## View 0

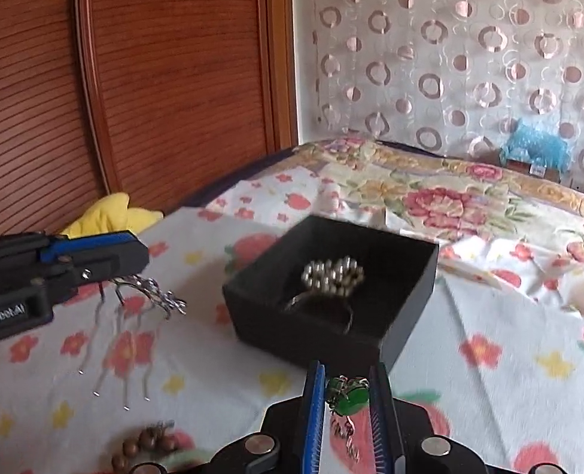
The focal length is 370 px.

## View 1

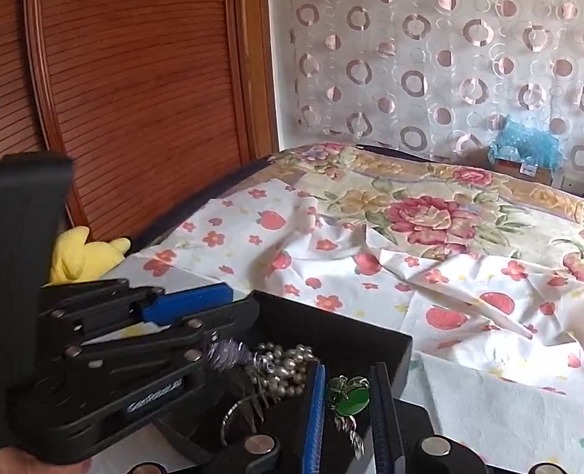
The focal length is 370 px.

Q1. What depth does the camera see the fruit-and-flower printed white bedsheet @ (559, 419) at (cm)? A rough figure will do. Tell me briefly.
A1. Estimated at 19 centimetres.

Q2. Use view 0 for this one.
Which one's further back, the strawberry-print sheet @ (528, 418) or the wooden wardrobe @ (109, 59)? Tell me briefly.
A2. The wooden wardrobe, by depth.

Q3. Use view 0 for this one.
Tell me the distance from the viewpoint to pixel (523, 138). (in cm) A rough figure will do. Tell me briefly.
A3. Close to 163 centimetres.

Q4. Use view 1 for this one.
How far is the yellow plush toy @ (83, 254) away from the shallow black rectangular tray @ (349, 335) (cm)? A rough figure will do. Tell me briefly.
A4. Around 57 centimetres.

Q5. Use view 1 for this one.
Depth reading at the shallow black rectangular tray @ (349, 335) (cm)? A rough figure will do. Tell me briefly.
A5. Approximately 24 centimetres.

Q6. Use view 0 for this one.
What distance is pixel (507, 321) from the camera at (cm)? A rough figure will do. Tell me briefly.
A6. Roughly 27 centimetres from the viewpoint.

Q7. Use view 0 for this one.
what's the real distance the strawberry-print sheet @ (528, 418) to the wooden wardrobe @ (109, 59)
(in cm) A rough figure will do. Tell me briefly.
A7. About 106 centimetres.

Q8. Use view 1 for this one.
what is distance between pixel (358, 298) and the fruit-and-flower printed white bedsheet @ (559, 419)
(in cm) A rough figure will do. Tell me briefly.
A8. I get 52 centimetres.

